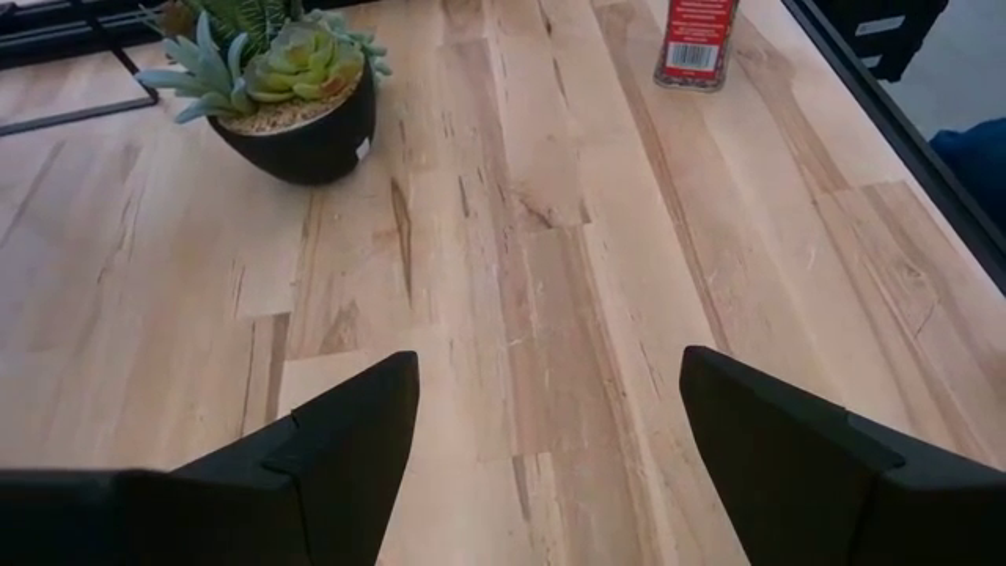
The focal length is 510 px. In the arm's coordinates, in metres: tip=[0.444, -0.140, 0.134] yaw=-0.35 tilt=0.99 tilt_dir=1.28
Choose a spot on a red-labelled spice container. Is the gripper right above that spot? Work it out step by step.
Red-labelled spice container: pixel (697, 43)
Where the gripper would land: (562, 517)
Gap right in the picture ≈ 0.104 m
Gap up in the picture ≈ 0.269 m
Picture right, in the arm's axes = (cos(yaw), sin(yaw)) = (cos(-0.35), sin(-0.35)) = (0.939, -0.343)
Picture up, in the arm's axes = (-sin(yaw), cos(yaw)) = (0.343, 0.939)
Move = gap right × picture right + gap up × picture up = 0.104 × (0.939, -0.343) + 0.269 × (0.343, 0.939) = (0.190, 0.217) m
Target = tip + move = (0.444, -0.140) + (0.190, 0.217) = (0.634, 0.077) m
Distance to move = √(0.190² + 0.217²) = 0.288 m
Lined up (within 0.02 m)? 0.288 ≥ 0.02, so no
